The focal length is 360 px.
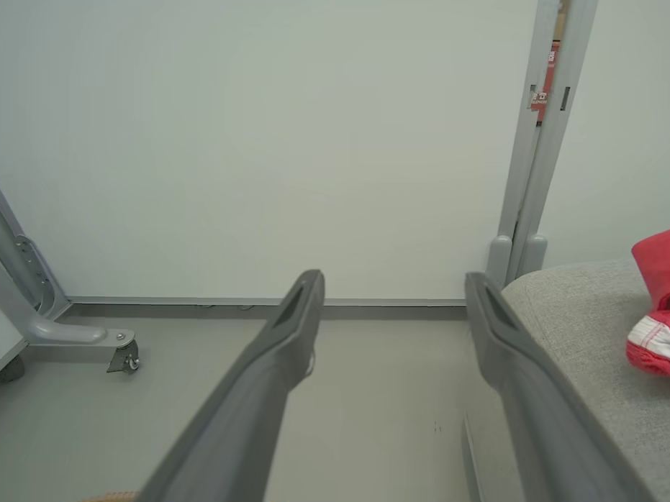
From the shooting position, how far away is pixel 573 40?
469 mm

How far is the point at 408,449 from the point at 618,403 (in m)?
0.391

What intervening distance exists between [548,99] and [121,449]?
2.967ft

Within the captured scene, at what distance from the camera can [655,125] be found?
1.656 ft

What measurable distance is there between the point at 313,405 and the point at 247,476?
633 millimetres

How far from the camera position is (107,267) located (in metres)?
0.804

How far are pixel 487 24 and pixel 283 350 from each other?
57.6 centimetres

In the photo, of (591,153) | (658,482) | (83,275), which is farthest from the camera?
(83,275)

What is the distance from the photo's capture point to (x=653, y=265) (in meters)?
0.239

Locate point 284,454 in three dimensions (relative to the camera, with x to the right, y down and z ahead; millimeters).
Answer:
(-79, 327, 576)

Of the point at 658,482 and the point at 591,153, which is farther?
the point at 591,153

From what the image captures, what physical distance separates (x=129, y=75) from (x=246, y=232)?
310mm

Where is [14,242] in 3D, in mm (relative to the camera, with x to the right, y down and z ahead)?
(-647, -18, 777)

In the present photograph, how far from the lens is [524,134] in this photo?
551 mm

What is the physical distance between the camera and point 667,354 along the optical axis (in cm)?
20.3

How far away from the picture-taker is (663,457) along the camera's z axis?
0.650ft

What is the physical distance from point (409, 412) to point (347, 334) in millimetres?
225

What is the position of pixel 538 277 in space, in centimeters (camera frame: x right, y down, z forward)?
(24.1, 3.1, 39.0)

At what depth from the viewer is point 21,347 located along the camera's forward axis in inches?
29.10

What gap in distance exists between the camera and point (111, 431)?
65.1 cm

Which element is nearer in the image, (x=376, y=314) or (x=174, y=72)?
(x=174, y=72)

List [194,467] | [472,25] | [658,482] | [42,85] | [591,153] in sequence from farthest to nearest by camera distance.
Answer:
[42,85], [591,153], [472,25], [658,482], [194,467]

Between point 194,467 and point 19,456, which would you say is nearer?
point 194,467
